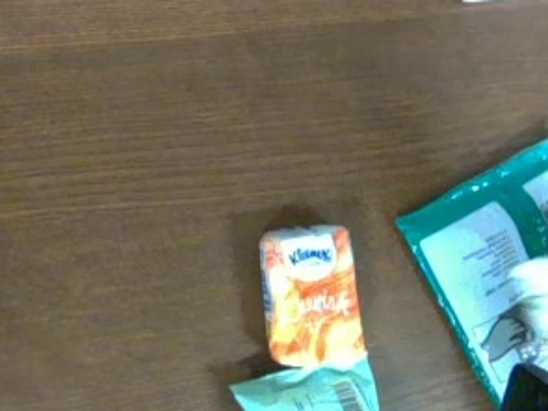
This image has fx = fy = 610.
* **est. length of the small orange tissue pack:** 0.08 metres.
* **the small orange tissue pack breadth:** 0.05 metres.
* **distance from camera to the small orange tissue pack:** 0.35 metres.
